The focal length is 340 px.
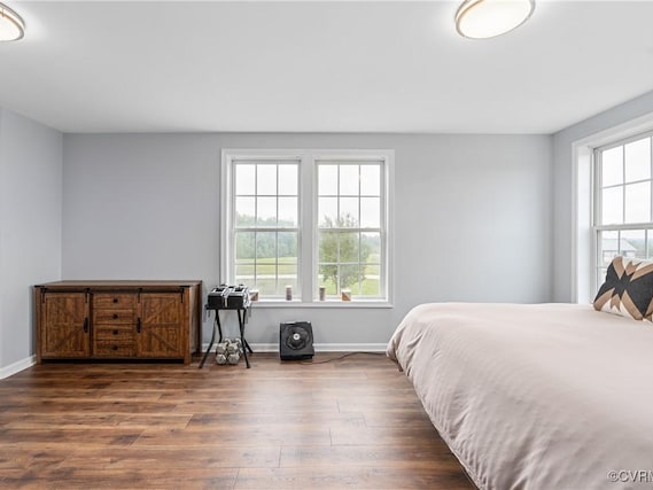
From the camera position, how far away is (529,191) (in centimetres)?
395

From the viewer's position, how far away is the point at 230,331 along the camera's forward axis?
12.3ft

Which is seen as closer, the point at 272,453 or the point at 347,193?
the point at 272,453

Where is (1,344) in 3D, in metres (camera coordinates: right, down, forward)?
(-2.98, 0.92, 2.99)

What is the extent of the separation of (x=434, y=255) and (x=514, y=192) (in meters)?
1.15

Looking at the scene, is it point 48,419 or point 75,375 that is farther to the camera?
point 75,375

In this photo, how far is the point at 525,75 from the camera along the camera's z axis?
2.54 metres

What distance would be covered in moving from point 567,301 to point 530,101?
6.95 ft

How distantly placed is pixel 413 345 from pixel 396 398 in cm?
74

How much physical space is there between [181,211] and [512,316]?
10.8 ft

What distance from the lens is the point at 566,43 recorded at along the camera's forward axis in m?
2.13

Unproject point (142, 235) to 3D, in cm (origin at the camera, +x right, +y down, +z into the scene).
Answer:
(-206, -10, 373)

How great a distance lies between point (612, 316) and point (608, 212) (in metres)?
1.91

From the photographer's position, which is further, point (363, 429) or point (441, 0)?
point (363, 429)

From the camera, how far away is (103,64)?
2284mm

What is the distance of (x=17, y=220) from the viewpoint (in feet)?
10.3

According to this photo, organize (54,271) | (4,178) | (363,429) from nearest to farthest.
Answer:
1. (363,429)
2. (4,178)
3. (54,271)

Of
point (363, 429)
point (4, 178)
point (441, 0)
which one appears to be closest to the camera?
point (441, 0)

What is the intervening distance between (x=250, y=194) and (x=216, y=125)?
0.83 metres

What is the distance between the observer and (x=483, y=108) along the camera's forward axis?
316cm

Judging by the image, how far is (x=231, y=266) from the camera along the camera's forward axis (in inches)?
153

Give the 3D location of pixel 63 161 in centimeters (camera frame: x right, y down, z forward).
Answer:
(-295, -94, 369)

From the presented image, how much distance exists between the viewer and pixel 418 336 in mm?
2140
